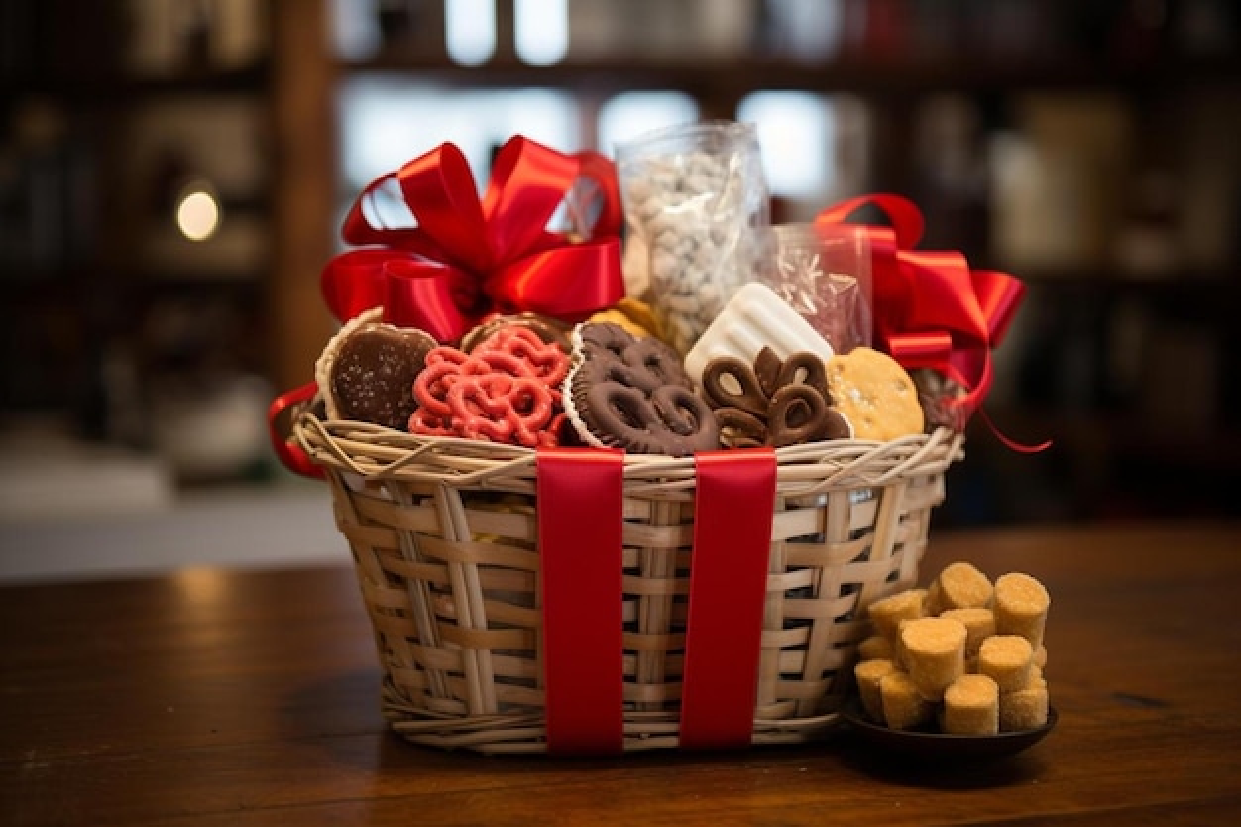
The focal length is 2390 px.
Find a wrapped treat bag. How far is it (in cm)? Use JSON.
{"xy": [692, 219], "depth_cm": 124.1}
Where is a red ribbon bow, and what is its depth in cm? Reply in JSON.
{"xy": [484, 240], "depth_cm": 124.3}
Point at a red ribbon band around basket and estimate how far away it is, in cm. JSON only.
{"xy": [583, 595], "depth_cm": 110.4}
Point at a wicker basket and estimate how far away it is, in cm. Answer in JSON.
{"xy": [488, 576], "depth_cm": 111.2}
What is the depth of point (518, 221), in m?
1.244
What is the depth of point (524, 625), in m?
1.119
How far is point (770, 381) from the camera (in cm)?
114.8
